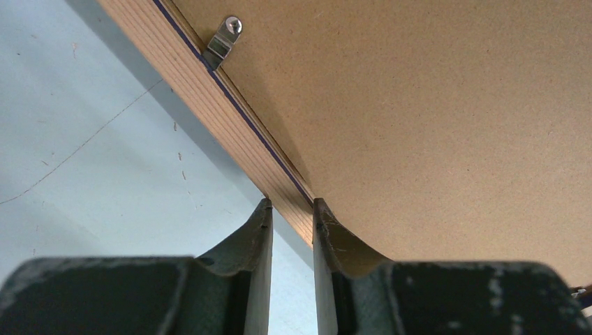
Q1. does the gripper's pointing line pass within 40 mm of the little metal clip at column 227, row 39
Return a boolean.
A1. false

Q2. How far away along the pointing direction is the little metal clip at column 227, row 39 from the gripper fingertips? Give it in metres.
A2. 0.033 m

